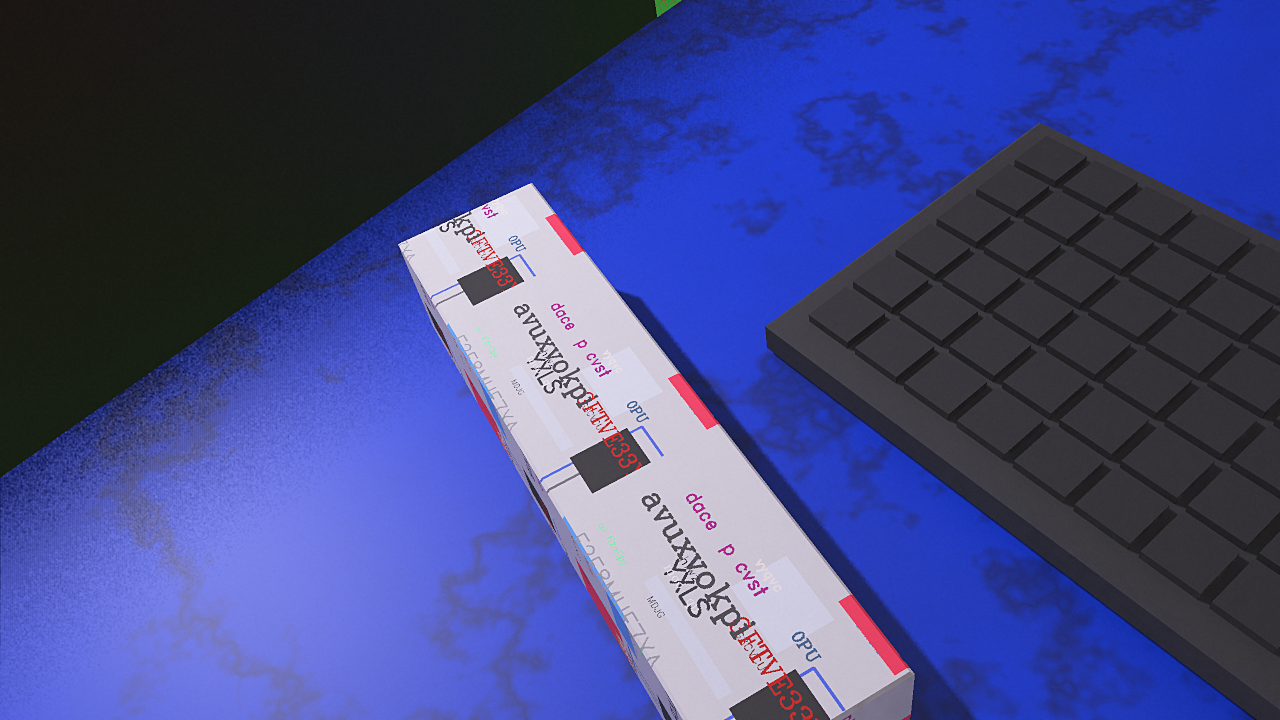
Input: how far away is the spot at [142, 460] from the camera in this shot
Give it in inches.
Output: 14.3 in
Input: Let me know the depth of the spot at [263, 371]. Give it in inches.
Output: 15.0 in
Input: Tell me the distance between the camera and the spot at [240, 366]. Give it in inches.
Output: 15.1 in
